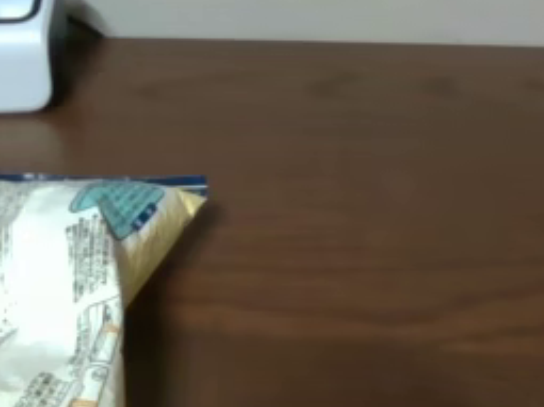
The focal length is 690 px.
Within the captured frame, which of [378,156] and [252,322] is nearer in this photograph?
[252,322]

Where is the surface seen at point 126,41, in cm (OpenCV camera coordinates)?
(-12.7, -14.2, 59.1)

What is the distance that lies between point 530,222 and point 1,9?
1.239ft

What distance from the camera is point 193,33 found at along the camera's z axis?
592 millimetres

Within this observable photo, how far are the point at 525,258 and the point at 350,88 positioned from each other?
0.205 metres

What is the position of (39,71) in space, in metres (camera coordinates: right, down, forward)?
(-0.162, -0.092, 0.466)

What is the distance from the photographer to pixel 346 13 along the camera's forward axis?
57.5 cm

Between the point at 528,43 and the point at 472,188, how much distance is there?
0.757 ft

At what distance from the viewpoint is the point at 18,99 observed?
0.477 metres

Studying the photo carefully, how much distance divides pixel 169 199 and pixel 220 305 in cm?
5.7

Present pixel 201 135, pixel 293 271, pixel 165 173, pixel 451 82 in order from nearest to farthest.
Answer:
pixel 293 271 → pixel 165 173 → pixel 201 135 → pixel 451 82

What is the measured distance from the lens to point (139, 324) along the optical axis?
0.326m

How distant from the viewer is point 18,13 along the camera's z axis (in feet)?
1.553

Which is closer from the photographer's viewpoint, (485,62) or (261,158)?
(261,158)

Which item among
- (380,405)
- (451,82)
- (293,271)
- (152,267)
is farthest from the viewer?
(451,82)

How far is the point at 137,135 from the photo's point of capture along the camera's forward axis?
0.465 metres

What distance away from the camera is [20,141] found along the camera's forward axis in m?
0.456

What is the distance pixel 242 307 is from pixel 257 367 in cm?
3.6

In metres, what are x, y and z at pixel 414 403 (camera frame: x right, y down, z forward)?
(0.058, 0.082, 0.295)

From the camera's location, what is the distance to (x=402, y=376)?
1.004 feet

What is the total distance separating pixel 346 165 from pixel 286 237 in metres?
0.081

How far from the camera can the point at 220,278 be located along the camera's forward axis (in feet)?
1.158

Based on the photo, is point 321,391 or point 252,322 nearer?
point 321,391
